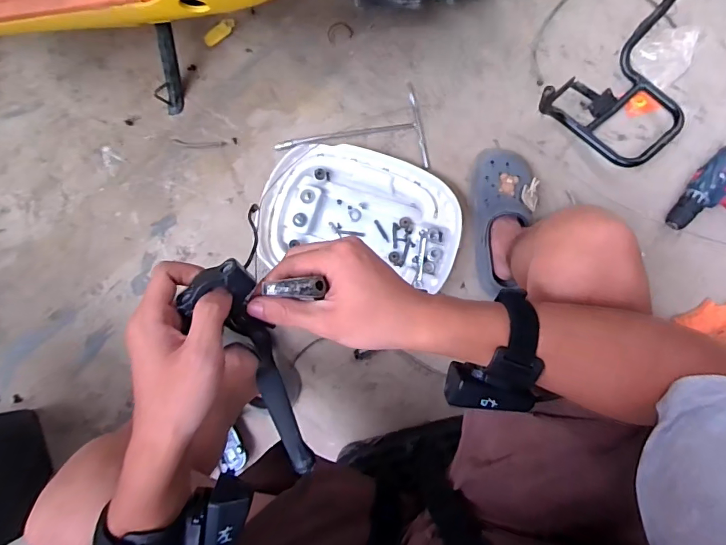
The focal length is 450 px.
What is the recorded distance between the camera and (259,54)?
2.852ft

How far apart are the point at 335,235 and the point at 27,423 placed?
0.585 m

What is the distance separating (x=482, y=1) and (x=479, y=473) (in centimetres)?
85.2

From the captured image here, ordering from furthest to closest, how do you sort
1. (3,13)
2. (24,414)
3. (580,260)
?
(24,414), (3,13), (580,260)

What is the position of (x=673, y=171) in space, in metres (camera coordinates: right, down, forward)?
(0.591, -0.192, 0.814)

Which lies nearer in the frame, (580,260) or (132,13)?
(580,260)

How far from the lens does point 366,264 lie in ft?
1.048

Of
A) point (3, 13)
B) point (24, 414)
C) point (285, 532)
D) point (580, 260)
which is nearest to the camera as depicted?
point (580, 260)

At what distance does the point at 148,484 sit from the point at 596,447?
34.6 centimetres

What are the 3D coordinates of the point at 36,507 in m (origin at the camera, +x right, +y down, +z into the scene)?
(-0.258, 0.186, 0.380)

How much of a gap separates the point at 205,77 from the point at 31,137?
328mm

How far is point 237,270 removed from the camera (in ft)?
1.058

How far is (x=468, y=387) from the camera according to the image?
360 millimetres

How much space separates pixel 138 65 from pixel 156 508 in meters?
0.801

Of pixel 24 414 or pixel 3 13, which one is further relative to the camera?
pixel 24 414

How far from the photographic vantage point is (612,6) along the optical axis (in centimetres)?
85.1

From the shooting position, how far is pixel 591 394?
310 mm

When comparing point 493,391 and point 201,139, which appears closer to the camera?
point 493,391

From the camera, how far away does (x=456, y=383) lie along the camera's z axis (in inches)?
14.37

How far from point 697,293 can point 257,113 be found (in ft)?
2.866

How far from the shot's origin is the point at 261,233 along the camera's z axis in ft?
2.662

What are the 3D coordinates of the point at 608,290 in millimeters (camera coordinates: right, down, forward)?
(201, 14, 357)

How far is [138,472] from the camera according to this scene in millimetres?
311
